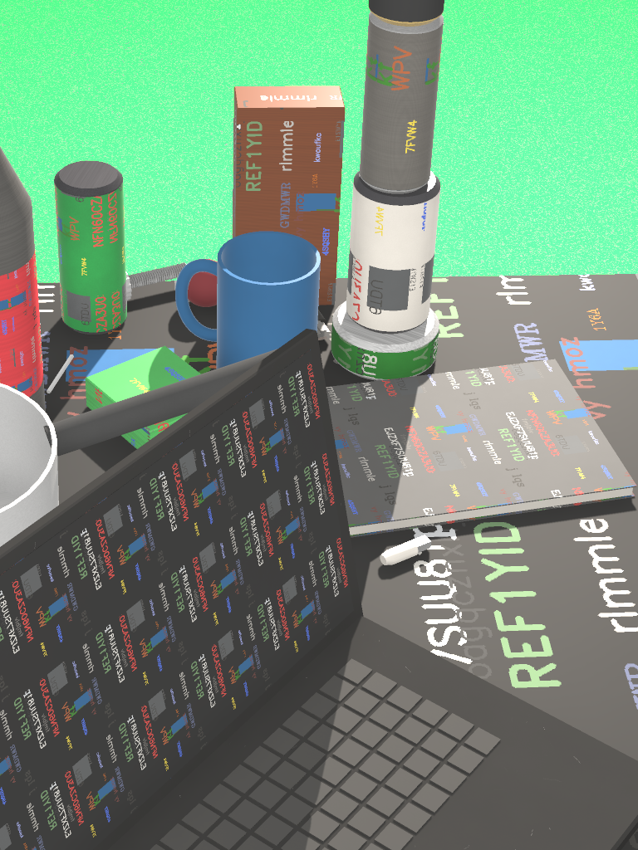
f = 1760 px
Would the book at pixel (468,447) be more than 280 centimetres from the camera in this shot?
no
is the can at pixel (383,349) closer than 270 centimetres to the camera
yes
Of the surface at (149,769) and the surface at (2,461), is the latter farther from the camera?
yes
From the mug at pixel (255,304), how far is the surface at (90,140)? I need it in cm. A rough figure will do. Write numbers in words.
two hundred forty-one centimetres
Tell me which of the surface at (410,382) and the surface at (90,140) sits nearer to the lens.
the surface at (410,382)
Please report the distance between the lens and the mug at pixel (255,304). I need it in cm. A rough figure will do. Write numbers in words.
one hundred thirty-one centimetres
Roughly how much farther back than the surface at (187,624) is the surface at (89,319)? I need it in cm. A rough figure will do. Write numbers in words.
forty centimetres
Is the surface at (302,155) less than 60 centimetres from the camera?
no
